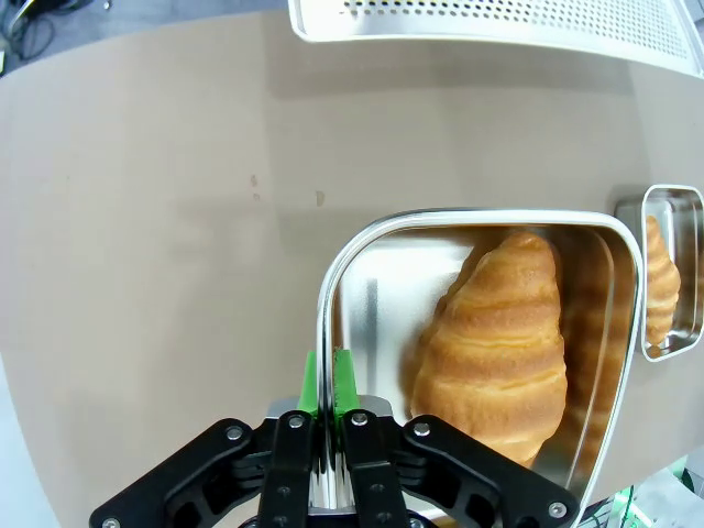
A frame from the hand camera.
Q1. I want the one farther from the camera, the small rectangular stainless-steel tin at column 363, row 276 or the surface at column 11, row 339.
A: the surface at column 11, row 339
B: the small rectangular stainless-steel tin at column 363, row 276
A1. A

Q2. What's the distance to the surface at column 45, row 56 from the camera position?
A: 1829 mm
B: 673 mm
C: 1110 mm
D: 3016 mm
A2. C

Q3. Which is further into the scene, the golden-brown ridged croissant at column 501, row 352 or the surface at column 19, row 361?
A: the golden-brown ridged croissant at column 501, row 352
B: the surface at column 19, row 361
A3. B

